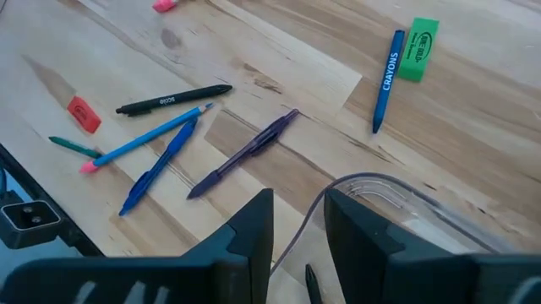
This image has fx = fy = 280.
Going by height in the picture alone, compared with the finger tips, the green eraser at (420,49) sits higher.
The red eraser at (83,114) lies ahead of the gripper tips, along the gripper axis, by 23.8 cm.
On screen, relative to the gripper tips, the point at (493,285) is lower.
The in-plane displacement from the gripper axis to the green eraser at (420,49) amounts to 10.6 cm to the right and 5.7 cm up.
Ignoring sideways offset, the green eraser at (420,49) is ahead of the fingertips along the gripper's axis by 14.2 cm.
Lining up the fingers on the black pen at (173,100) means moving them 12.0 cm to the left and 0.5 cm up.
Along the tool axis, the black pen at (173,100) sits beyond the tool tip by 19.7 cm.
